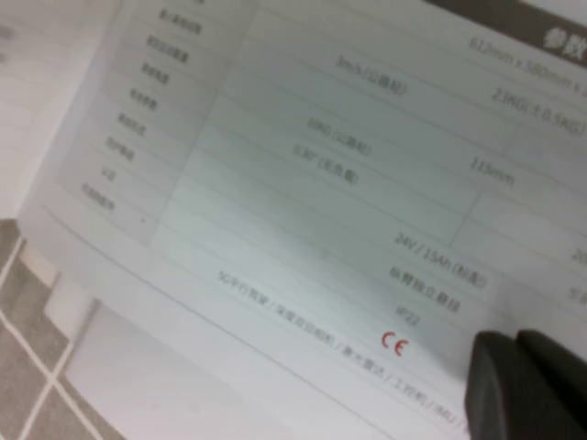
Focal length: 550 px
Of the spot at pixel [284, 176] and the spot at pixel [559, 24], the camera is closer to the spot at pixel [559, 24].
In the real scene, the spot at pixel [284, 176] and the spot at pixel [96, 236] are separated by 6.0 cm, point to point.
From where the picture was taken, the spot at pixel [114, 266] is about 15.1 cm away.
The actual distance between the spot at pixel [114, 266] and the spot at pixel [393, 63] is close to 9.0 cm.
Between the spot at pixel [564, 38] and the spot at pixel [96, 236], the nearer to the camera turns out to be the spot at pixel [564, 38].
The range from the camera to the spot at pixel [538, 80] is 10.6 cm.
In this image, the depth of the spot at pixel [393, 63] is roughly 11.7 cm.
